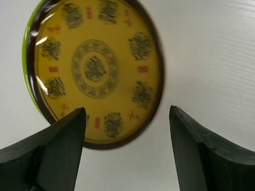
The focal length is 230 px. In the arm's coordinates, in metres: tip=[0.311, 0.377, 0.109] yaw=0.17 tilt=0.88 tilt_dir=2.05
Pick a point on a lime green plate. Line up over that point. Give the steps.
Lime green plate: at (29, 66)
Going straight down, the gripper lands at: (151, 102)
Offset right in the picture ≈ -0.116 m
Offset up in the picture ≈ 0.032 m
Picture right, in the arm's axes = (cos(yaw), sin(yaw)) = (cos(0.17), sin(0.17)) = (0.986, 0.169)
Picture up, in the arm's axes = (-sin(yaw), cos(yaw)) = (-0.169, 0.986)
Move = offset right × picture right + offset up × picture up = -0.116 × (0.986, 0.169) + 0.032 × (-0.169, 0.986) = (-0.120, 0.012) m
New position = tip + move = (0.311, 0.377) + (-0.120, 0.012) = (0.191, 0.389) m
Distance to move = √((-0.120)² + 0.012²) = 0.121 m
Lined up already (within 0.02 m)? 0.121 ≥ 0.02, so no
